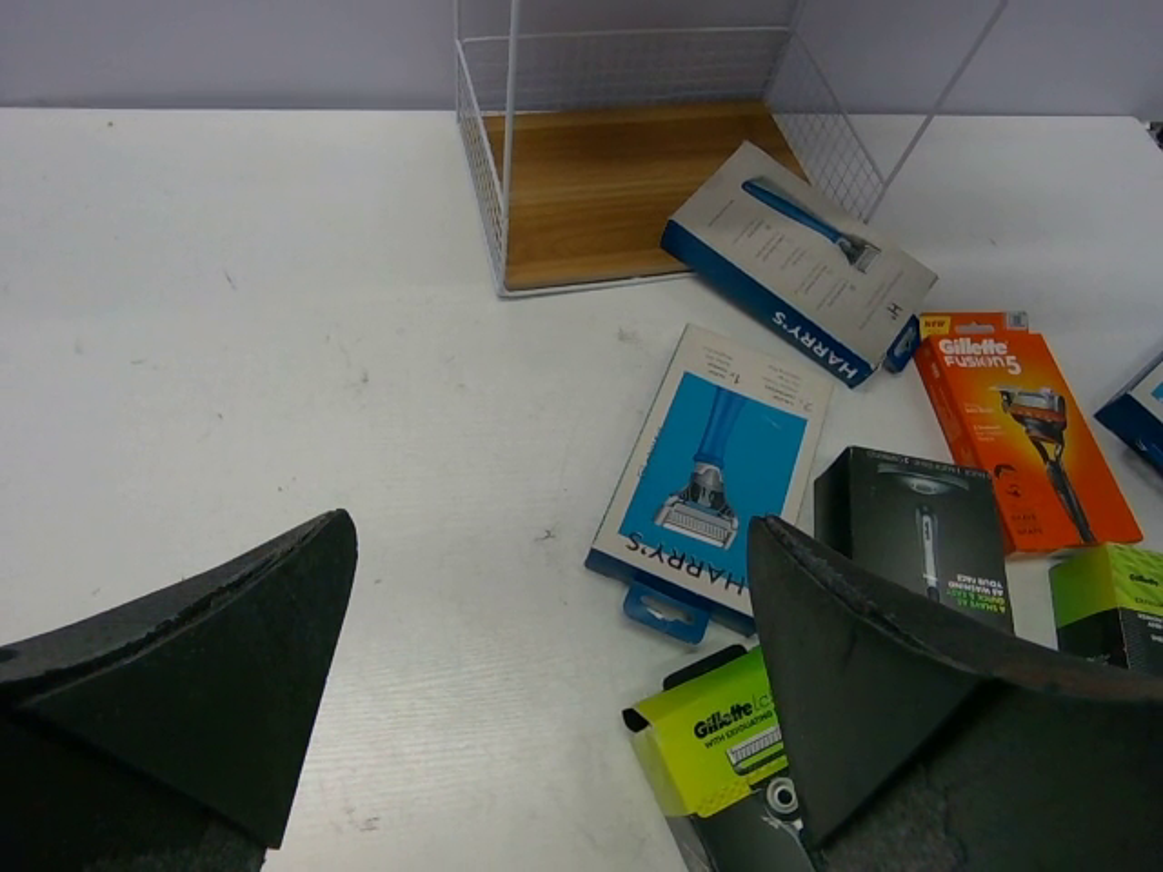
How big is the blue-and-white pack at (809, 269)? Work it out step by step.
Actual size ~ 20.7 cm
Edge pixels: (698, 189), (914, 346)
Size in the image = sqrt((914 - 698)**2 + (346 - 189)**2) = 267 px
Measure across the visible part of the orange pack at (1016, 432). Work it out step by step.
Actual size ~ 19.5 cm
Edge pixels: (956, 312), (1073, 545)
Size in the image = sqrt((1073 - 956)**2 + (545 - 312)**2) = 261 px
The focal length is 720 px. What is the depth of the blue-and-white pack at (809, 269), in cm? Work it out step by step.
Distance = focal length * actual size / size in the image = 720 * 20.7 / 267 = 55.8 cm
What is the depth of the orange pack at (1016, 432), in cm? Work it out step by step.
Distance = focal length * actual size / size in the image = 720 * 19.5 / 261 = 53.8 cm
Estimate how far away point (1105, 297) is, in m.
0.62
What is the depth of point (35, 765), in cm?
6.2
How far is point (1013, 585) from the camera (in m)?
0.48
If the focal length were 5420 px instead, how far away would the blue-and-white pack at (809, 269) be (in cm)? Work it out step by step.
Distance = focal length * actual size / size in the image = 5420 * 20.7 / 267 = 420.2 cm
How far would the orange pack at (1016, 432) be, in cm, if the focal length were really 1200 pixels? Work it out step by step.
Distance = focal length * actual size / size in the image = 1200 * 19.5 / 261 = 89.7 cm
